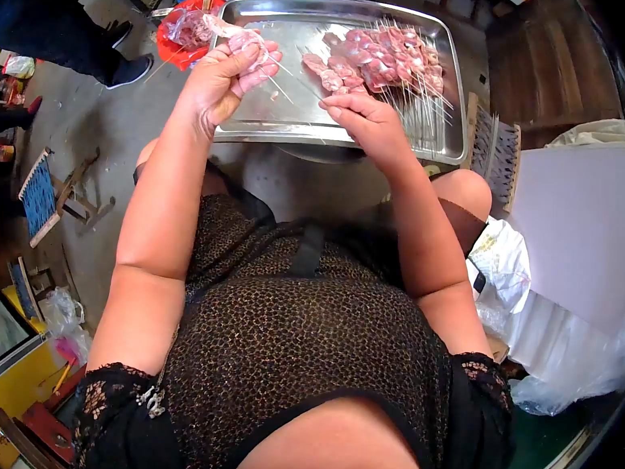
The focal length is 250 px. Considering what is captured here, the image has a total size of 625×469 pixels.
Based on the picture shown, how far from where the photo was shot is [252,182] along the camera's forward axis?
0.786 metres

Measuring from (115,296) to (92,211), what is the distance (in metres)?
0.912

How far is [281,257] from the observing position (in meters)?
0.360

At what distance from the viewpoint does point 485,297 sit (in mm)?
606

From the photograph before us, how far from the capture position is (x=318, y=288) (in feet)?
0.775

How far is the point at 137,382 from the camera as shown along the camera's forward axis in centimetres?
13.6

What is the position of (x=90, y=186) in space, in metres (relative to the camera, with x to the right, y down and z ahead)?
(-0.902, -0.190, 0.695)

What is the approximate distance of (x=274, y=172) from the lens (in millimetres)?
789

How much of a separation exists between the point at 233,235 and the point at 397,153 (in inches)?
10.31

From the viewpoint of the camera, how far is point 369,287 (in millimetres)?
246

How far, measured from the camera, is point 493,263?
0.559m

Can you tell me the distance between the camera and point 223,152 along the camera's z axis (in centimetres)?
76.4

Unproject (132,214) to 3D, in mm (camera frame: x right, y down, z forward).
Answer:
(-204, -21, 226)

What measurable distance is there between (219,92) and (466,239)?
41.1cm

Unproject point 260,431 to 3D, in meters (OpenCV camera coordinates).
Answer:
(-0.032, 0.137, 0.129)

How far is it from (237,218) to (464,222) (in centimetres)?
36.7

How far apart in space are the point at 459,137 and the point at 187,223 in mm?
496

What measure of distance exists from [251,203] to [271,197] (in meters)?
0.292
